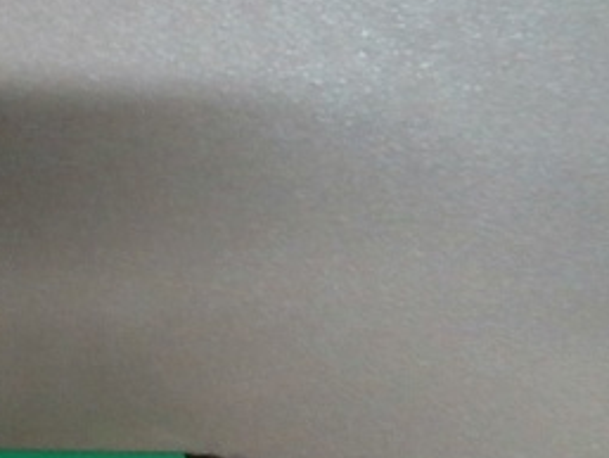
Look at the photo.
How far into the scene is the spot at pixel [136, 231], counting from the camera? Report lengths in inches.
5.8 inches
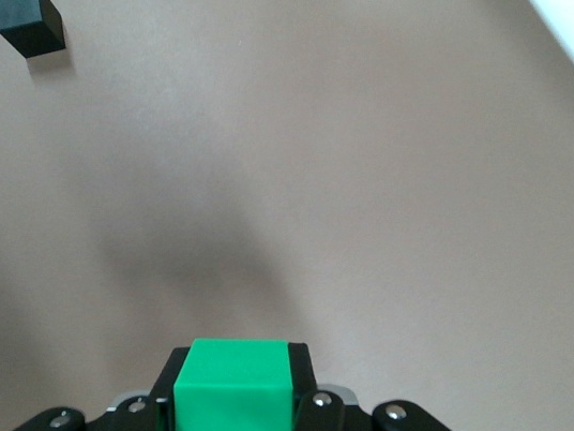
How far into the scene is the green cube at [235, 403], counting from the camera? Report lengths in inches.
4.6 inches
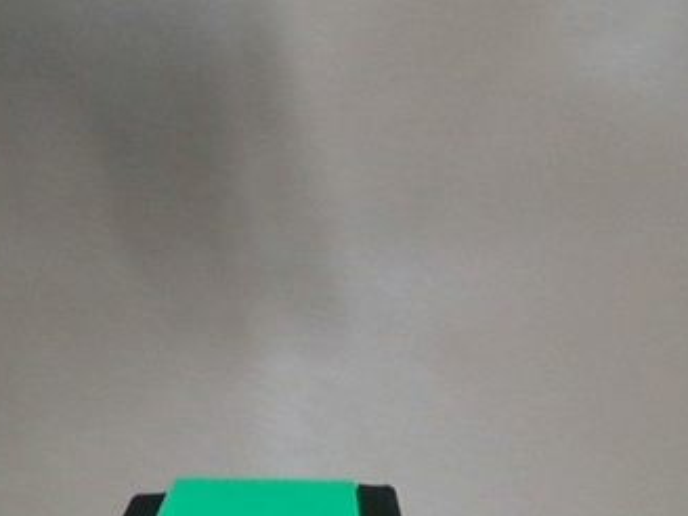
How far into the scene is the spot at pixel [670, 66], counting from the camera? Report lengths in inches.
13.9 inches
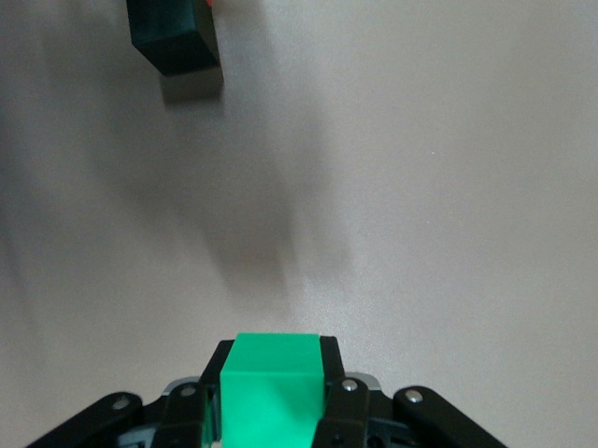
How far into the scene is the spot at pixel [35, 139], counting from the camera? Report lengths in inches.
8.8 inches
